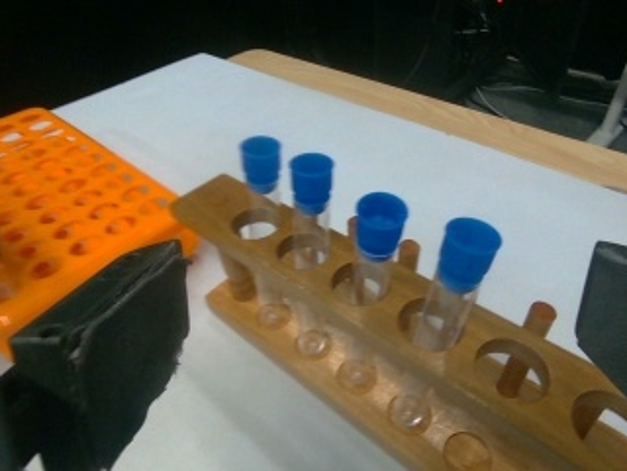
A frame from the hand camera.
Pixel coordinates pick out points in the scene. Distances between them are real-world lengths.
Q: What is the distance between the spot at pixel (308,205) and the spot at pixel (465,169), measured point to point?
A: I'd say 9.5 inches.
Q: whats closer to the camera the spot at pixel (465,169) or the spot at pixel (300,428)
A: Closer: the spot at pixel (300,428)
Q: What's the distance from my viewpoint to the spot at pixel (469,295)?
A: Maybe 5.1 inches.
Q: hey which is further back, the spot at pixel (308,205) or the spot at pixel (42,373)
A: It's the spot at pixel (308,205).
Q: Based on this photo, what's the distance between the spot at pixel (169,50) and the spot at pixel (300,428)?
A: Somewhere around 50.0 inches.
Q: Next, the distance between the spot at pixel (42,373) and the spot at pixel (490,57).
A: Approximately 84.3 inches.
Q: How much more remote from the camera is the spot at pixel (490,57) than the spot at pixel (169,50)?
A: Roughly 24.2 inches farther from the camera.
